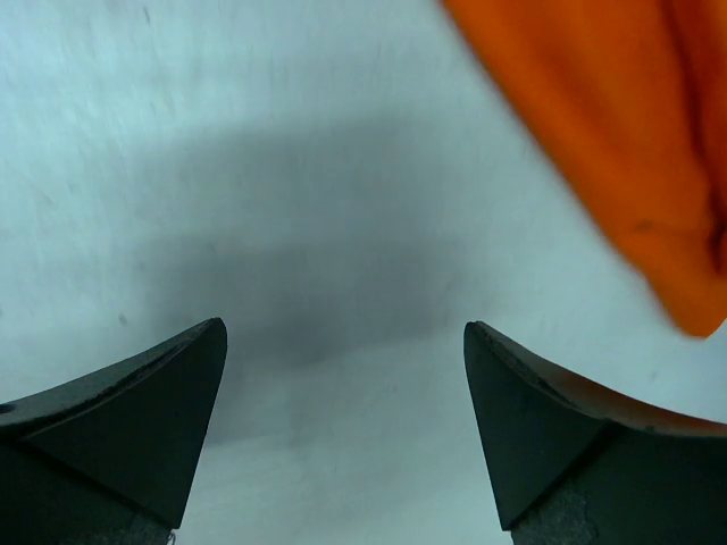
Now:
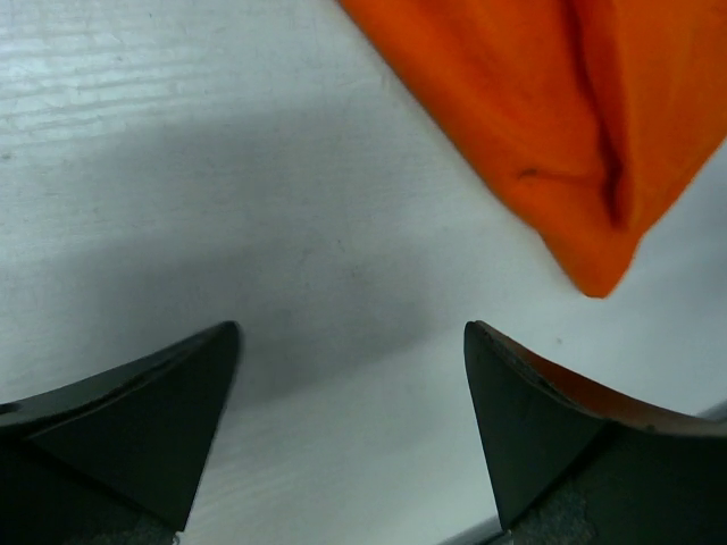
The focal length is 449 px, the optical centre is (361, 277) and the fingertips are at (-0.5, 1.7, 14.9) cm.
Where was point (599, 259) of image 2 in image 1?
[701, 302]
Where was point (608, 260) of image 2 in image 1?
[710, 304]
